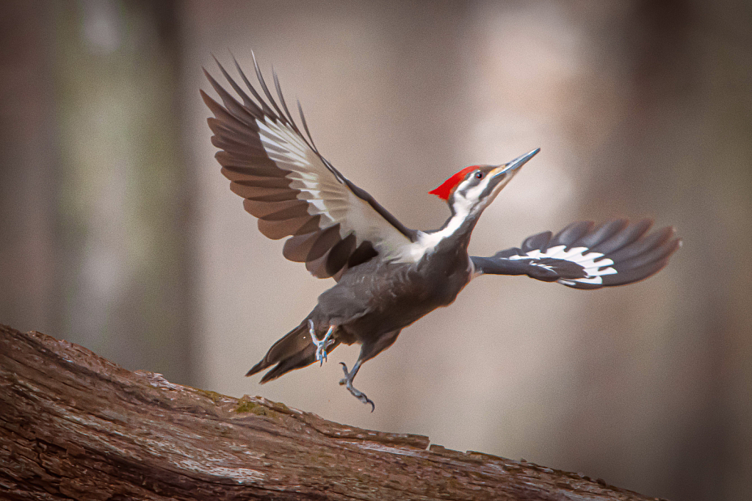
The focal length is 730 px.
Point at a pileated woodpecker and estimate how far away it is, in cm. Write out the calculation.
Location: (381, 244)
Opposite edges: (230, 187), (652, 274)
Size in pixels = √((652 - 230)² + (274 - 187)²) = 431 px
True size ≈ 51.0 cm
Depth = focal length × true size / size in pixels = 730 × 51.0 / 431 = 86.4 cm
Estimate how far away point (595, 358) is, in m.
1.118
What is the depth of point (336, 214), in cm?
86.2
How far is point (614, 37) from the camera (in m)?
1.113
